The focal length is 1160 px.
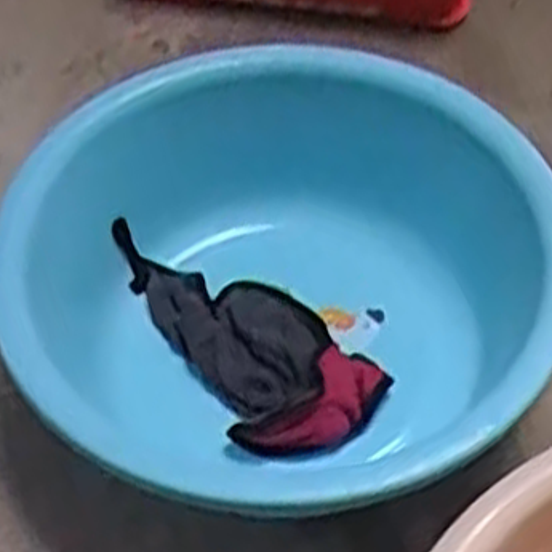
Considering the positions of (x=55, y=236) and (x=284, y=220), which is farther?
(x=284, y=220)

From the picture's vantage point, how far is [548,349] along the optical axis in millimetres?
682

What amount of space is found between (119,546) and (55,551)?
0.042m

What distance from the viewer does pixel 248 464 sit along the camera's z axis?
0.764 m

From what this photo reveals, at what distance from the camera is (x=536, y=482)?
17.72 inches

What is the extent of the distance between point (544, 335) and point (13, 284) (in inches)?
12.88

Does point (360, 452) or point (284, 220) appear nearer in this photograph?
point (360, 452)

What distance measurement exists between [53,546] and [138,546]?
2.22 inches

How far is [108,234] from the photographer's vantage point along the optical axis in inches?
32.80

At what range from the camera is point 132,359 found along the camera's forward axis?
803 millimetres

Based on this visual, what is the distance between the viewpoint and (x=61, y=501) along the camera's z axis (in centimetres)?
75.8

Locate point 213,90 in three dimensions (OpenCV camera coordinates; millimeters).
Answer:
(-43, -130, 824)

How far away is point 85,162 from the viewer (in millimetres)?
794

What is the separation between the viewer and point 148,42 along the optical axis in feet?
3.529

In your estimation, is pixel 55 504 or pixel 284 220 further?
pixel 284 220

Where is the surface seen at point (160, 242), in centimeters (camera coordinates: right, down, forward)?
(-8.5, -2.4, 86.5)

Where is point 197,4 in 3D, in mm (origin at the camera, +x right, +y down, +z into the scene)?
(-71, -249, 1085)

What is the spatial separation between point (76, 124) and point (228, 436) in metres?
0.232

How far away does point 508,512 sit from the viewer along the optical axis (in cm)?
44.4

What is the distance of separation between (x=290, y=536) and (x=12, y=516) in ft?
0.606

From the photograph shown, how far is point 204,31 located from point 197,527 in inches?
21.14
